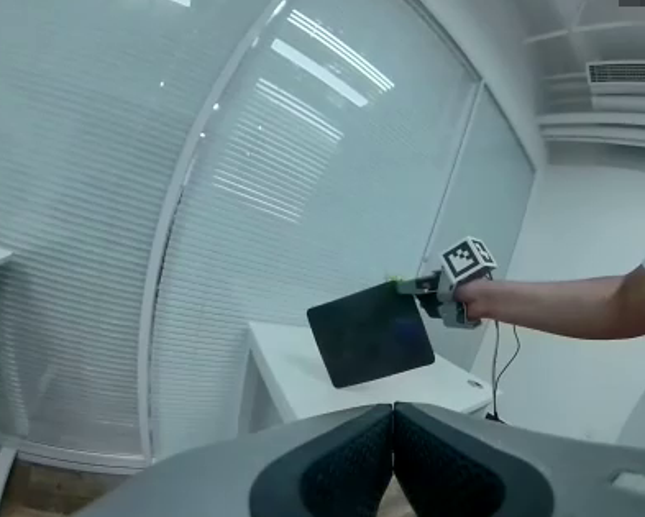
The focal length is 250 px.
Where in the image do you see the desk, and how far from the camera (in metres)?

column 281, row 365, 0.67 meters

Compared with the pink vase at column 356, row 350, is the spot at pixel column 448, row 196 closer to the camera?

pink vase not found

